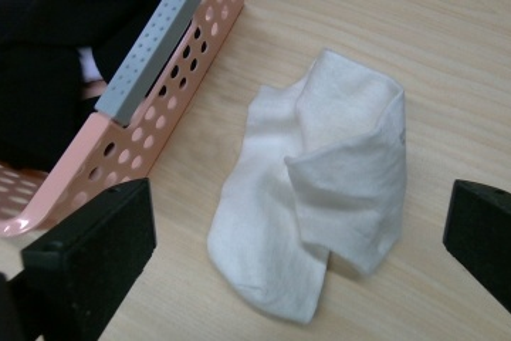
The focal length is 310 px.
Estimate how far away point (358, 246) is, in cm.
17.8
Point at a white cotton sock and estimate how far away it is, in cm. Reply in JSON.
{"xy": [294, 218], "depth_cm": 19.9}
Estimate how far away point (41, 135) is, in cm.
20.4
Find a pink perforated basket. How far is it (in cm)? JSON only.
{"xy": [63, 189], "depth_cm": 13.1}
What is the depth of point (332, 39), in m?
0.227
